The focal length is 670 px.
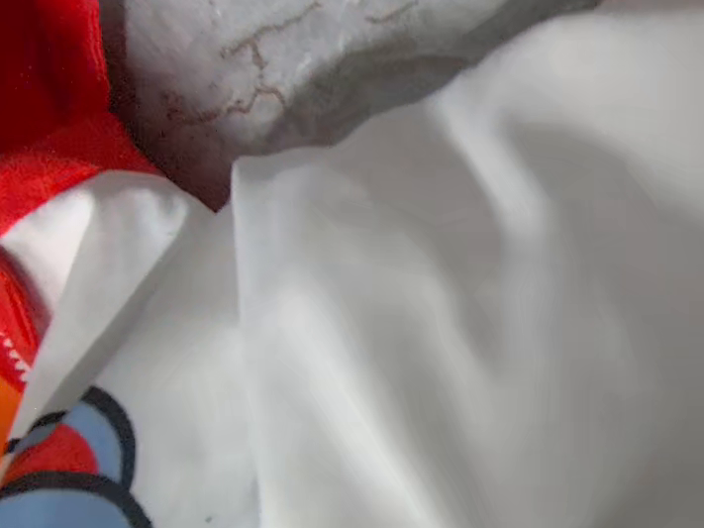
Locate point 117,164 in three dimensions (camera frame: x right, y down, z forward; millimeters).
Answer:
(-64, -26, 221)

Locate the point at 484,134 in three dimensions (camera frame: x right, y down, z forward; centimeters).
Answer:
(2.6, -2.4, 12.8)

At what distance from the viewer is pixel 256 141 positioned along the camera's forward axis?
0.22m

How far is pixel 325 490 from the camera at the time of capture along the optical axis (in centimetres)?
11.3

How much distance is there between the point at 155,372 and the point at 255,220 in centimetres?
3.5

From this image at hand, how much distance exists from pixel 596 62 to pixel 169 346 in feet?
0.32

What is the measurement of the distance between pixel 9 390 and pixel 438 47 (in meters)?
0.17

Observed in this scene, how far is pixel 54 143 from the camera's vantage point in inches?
9.08

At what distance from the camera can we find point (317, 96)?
0.20 m

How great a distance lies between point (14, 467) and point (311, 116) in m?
0.10

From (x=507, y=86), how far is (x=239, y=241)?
60mm

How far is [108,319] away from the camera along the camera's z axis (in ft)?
0.58

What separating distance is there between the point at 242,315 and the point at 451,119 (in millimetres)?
54

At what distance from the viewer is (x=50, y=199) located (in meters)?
0.21

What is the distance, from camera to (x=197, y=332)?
14.6cm

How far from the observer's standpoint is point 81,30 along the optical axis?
245mm

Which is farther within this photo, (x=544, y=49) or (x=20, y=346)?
(x=20, y=346)

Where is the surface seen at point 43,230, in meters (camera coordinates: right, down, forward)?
(-0.078, -0.008, 0.208)

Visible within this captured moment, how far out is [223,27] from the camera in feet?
0.73
